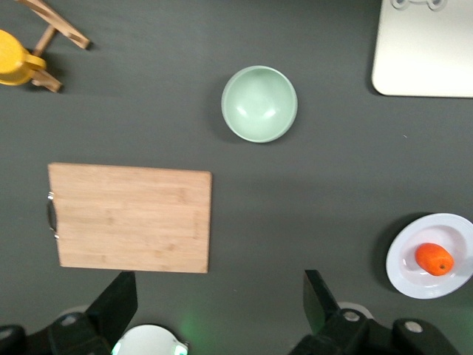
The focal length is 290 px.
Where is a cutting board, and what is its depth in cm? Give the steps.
Position in the image: (126, 218)
Edges: (55, 214), (209, 222)
Span in the image = √((209 - 55)² + (222 - 214)²) = 154 px
Real span ≈ 33.2 cm
Depth = focal length · real span / span in the image = 290 · 33.2 / 154 = 62.5 cm
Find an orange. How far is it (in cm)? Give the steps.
Position in the image: (434, 259)
Edges: (423, 269), (444, 248)
Span in the image = √((444 - 423)² + (269 - 248)²) = 30 px
Real span ≈ 6.6 cm
Depth = focal length · real span / span in the image = 290 · 6.6 / 30 = 63.8 cm
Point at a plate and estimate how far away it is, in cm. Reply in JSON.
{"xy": [446, 229], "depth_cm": 64.8}
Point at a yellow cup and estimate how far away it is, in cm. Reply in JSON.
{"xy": [18, 66], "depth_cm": 45.4}
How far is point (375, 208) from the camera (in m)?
0.648
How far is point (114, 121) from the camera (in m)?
0.577
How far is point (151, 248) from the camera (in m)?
0.641
